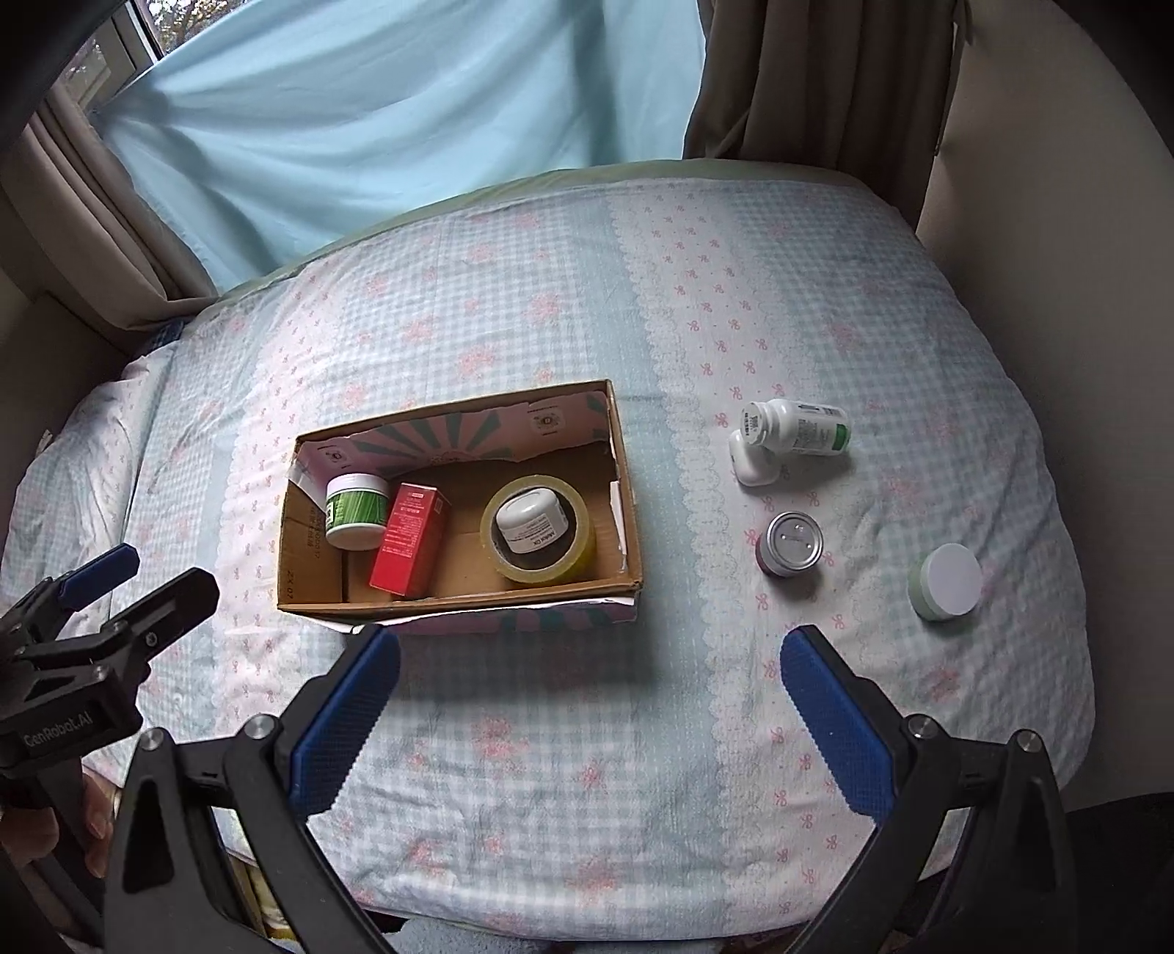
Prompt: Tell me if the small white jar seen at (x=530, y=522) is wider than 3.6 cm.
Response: yes

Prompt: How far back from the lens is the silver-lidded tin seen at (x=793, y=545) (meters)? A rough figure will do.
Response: 0.35 m

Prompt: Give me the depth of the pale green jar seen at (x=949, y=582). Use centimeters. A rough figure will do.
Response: 31 cm

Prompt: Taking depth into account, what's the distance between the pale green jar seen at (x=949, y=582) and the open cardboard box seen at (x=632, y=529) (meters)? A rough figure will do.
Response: 0.30 m

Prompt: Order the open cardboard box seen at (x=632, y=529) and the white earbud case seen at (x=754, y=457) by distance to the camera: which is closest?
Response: the open cardboard box

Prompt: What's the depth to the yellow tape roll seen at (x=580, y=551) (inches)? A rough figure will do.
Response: 14 in

